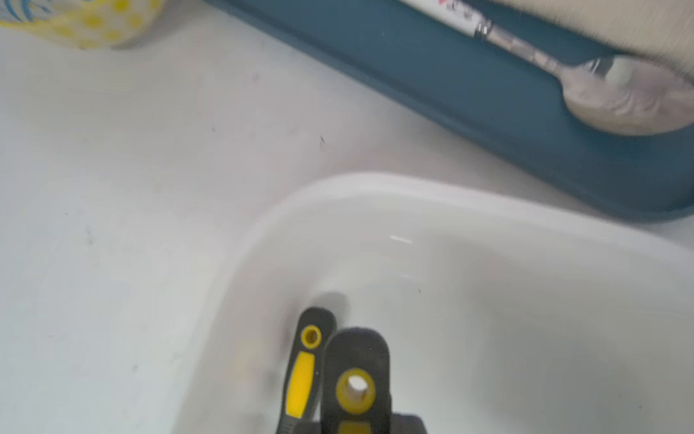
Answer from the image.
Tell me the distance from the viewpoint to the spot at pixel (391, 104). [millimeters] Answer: 225 mm.
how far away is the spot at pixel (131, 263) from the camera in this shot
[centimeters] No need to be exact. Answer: 22 cm.
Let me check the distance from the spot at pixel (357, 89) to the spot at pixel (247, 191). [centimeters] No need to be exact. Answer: 8 cm.
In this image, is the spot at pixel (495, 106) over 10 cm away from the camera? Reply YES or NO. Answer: YES.
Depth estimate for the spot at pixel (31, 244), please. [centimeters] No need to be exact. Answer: 23 cm.
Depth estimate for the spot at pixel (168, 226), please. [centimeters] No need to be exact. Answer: 22 cm.
